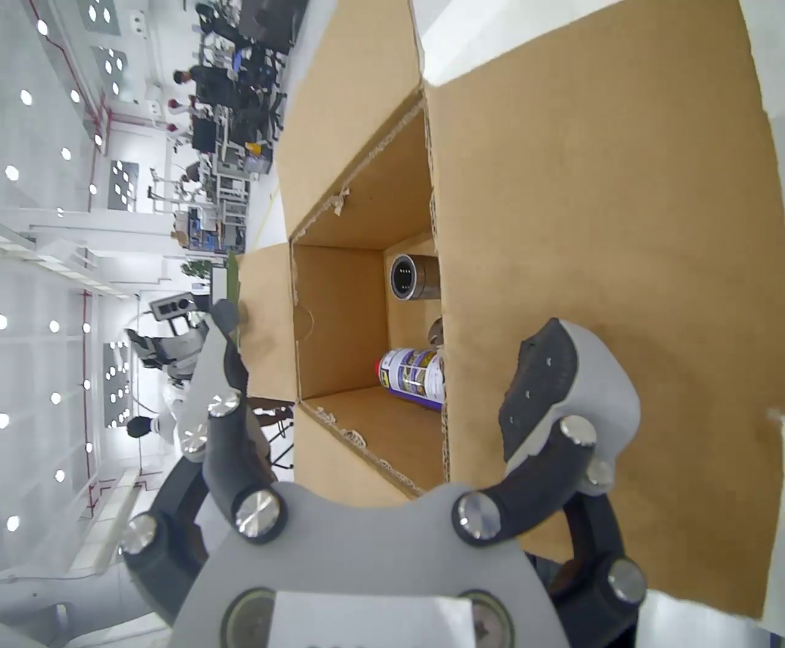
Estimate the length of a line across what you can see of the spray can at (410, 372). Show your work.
Real size ≈ 6.0 cm
Edge pixels: (410, 348), (410, 400)
Size in pixels = 400 - 348 = 52 px
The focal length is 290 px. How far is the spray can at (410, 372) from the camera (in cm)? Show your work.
Depth = focal length * real size / size in pixels = 290 * 6.0 / 52 = 33.5 cm
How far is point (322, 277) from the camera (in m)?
0.46
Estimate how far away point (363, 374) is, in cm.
49.1
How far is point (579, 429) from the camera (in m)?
0.07
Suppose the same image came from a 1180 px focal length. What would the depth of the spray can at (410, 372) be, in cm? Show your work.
Depth = focal length * real size / size in pixels = 1180 * 6.0 / 52 = 136.2 cm
